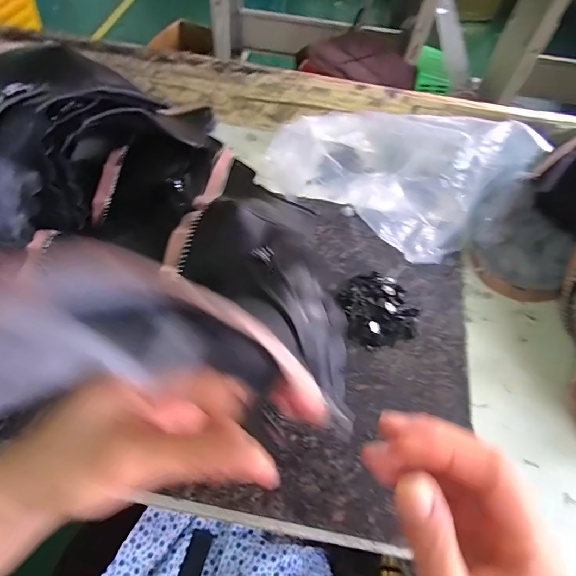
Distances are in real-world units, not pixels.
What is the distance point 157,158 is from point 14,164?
0.182m

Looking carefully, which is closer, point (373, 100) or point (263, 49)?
point (373, 100)

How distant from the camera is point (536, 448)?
376mm

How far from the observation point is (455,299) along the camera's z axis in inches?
17.10

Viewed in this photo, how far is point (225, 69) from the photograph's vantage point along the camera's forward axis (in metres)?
0.579

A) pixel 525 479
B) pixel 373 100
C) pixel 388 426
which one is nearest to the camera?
pixel 388 426

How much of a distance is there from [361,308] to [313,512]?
0.631ft

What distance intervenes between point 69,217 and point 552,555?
0.530m

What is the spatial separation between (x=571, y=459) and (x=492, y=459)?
25.9 centimetres

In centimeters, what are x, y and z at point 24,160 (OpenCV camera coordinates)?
(-23.1, -11.2, 34.5)

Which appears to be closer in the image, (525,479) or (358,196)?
(525,479)

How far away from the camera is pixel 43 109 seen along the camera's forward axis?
337 mm

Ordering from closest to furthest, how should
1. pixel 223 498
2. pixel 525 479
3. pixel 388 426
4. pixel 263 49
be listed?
1. pixel 388 426
2. pixel 223 498
3. pixel 525 479
4. pixel 263 49

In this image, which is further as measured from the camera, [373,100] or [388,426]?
[373,100]

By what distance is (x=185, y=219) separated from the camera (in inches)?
15.05

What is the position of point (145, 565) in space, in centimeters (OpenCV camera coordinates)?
(-15.2, 29.7, 42.1)

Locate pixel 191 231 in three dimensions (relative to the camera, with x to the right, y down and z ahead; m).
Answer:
(-0.092, -0.054, 0.374)

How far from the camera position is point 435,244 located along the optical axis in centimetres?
46.5

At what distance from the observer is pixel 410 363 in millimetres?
394

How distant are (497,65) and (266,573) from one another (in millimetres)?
2137

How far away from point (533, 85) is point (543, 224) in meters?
1.784

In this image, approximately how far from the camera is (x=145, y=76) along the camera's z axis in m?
0.605

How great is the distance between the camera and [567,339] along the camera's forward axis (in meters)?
0.438
